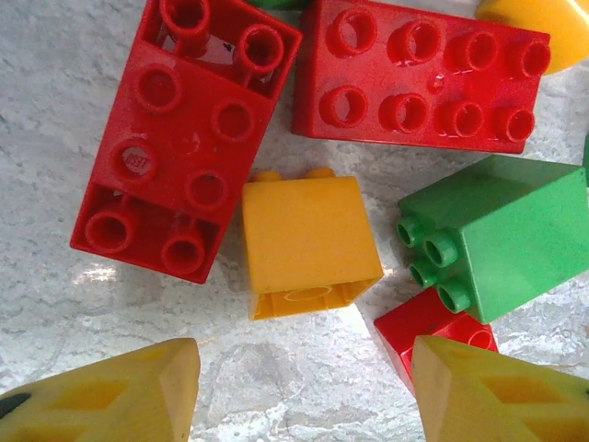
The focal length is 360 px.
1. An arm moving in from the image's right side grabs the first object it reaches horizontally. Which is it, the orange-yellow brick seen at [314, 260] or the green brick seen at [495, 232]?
The green brick
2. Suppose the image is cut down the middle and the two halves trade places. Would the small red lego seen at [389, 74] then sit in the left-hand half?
Yes
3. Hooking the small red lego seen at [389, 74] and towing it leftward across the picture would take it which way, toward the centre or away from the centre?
Toward the centre
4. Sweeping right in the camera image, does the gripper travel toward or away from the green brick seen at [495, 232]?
Toward
